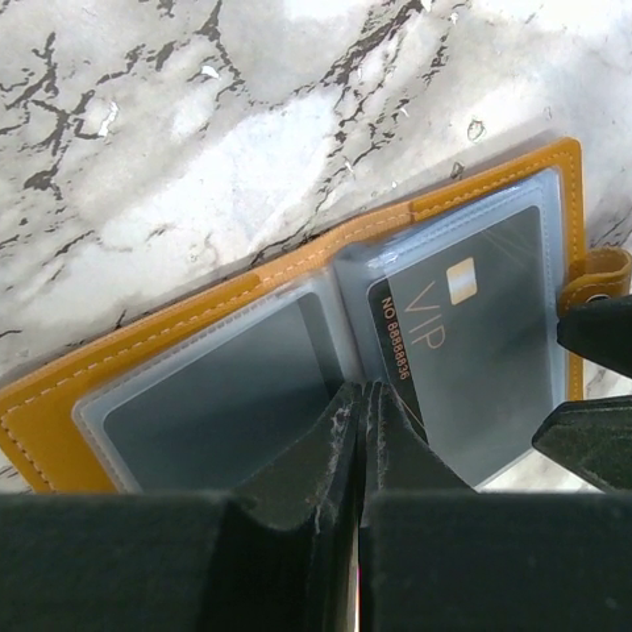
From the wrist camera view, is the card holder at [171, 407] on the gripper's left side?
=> yes
